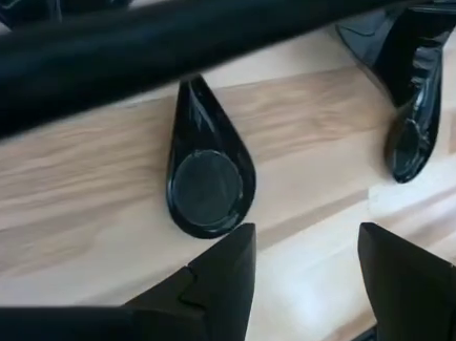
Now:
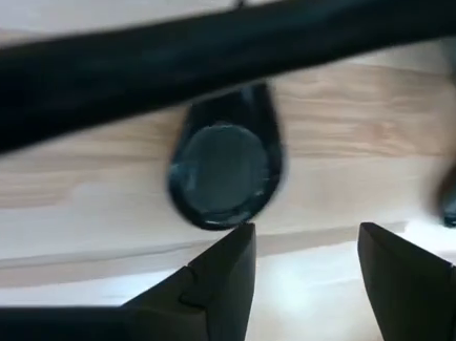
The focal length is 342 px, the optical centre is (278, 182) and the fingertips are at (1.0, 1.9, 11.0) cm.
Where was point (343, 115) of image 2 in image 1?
[286, 119]
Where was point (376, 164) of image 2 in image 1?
[326, 148]
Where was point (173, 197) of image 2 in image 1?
[176, 221]
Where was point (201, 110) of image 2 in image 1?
[179, 146]
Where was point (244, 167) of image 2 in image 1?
[223, 179]
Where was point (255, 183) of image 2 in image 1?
[235, 189]
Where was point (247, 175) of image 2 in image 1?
[227, 185]
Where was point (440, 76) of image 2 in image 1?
[350, 67]
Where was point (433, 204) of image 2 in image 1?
[383, 168]
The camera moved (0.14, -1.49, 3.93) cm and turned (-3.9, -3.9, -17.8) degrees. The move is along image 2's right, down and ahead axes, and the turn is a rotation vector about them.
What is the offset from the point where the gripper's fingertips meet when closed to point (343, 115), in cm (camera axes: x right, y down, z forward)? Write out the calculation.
Same point in image 1: (286, 119)
Lens distortion: small, but the parallax is too slight for a reliable depth
Depth by eye ~ 16.8 cm
Right of the camera = (x - centre x) * depth / focal length = (343 - 278) * 16.8 / 342 = 3.2 cm
Down from the camera = (y - centre y) * depth / focal length = (115 - 182) * 16.8 / 342 = -3.3 cm
From the fingertips = (right, down, depth) - fingertips = (3.2, -3.3, 16.8) - (1.0, 1.9, 11.0) = (2.2, -5.2, 5.8) cm
Would closing now pinch that exact spot? no
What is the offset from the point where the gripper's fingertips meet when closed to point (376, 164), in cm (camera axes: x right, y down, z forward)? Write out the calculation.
Same point in image 1: (326, 148)
Lens distortion: small
Without the rotation = (326, 148) rotated by (3.9, 3.9, 17.8) degrees = (362, 144)
Shift in y = 144 - 164 = -20 px
Pixels from centre = 144 - 182 = -38 px
Depth = (focal length * move down - pixels from centre * move ahead) / shift = (342 * (-1.49) - (-38) * 3.93) / (-20) = (-509.58 - (-149.34)) / (-20) = -360.24 / (-20) = 18.0 cm
Right of the camera = (x - centre x) * depth / focal length = (376 - 278) * 18.0 / 342 = 5.2 cm
Down from the camera = (y - centre y) * depth / focal length = (164 - 182) * 18.0 / 342 = -0.9 cm
From the fingertips = (right, down, depth) - fingertips = (5.2, -0.9, 18.0) - (1.0, 1.9, 11.0) = (4.2, -2.8, 7.0) cm
Would closing now pinch that exact spot? no
